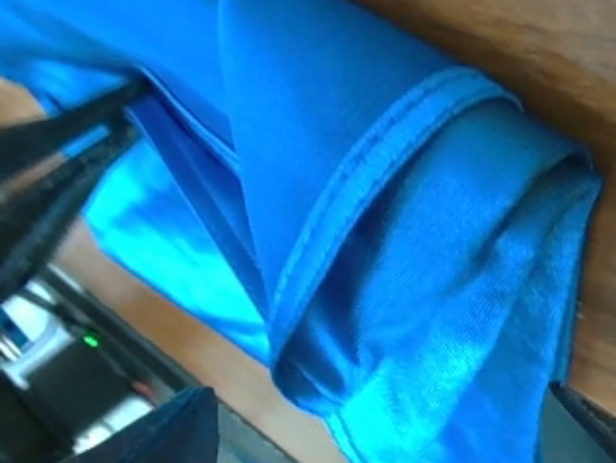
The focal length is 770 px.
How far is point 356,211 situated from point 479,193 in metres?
0.021

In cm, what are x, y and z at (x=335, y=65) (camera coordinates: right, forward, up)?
(0.5, 13.6, 2.9)

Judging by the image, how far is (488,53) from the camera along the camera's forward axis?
132mm

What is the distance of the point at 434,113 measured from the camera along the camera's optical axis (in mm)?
125

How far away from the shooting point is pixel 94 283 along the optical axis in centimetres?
53.3

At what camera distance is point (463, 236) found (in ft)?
0.411

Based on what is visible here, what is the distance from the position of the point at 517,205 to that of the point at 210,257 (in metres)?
0.154

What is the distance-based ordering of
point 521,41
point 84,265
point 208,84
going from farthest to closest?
point 84,265 → point 208,84 → point 521,41

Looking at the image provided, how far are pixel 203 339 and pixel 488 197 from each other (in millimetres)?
303

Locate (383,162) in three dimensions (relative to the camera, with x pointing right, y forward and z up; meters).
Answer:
(0.013, 0.126, 0.011)

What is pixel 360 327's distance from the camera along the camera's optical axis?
0.476ft

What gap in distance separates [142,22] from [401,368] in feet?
0.343

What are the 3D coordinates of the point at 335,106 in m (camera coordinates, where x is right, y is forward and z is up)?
(0.005, 0.133, 0.021)

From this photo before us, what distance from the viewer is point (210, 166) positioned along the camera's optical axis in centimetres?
22.1

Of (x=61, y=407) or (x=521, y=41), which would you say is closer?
(x=521, y=41)

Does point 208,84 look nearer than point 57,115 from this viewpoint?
Yes

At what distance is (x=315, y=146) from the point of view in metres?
0.134

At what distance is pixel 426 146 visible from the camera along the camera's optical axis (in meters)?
0.127

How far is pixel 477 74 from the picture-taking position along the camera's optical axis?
0.420 ft

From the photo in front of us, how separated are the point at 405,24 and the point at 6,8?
14.4 centimetres

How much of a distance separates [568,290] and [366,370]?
4.3 centimetres

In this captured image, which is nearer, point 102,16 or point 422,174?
point 422,174

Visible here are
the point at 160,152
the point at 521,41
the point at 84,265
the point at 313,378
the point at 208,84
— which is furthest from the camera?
the point at 84,265
